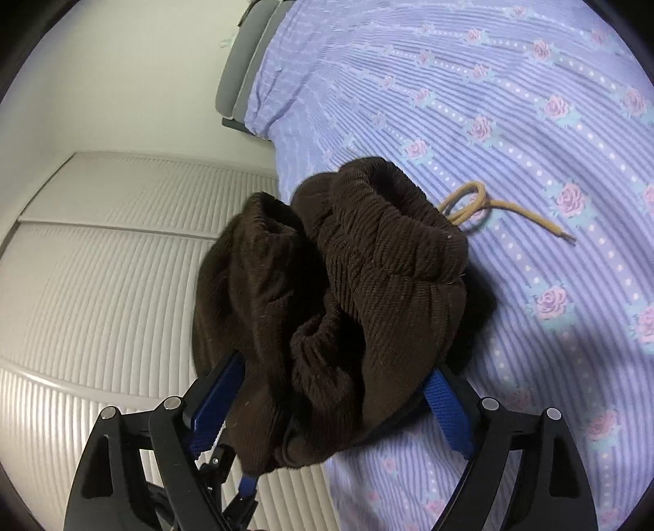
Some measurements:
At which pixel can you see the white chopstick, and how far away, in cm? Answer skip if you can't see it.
skip
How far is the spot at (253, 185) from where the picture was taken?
175.7 centimetres, roughly.
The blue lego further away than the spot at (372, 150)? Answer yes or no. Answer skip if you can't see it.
skip
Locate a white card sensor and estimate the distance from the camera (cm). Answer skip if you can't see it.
skip
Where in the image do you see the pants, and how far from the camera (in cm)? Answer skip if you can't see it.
(348, 294), 10.4 centimetres
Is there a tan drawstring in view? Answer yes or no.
Yes.
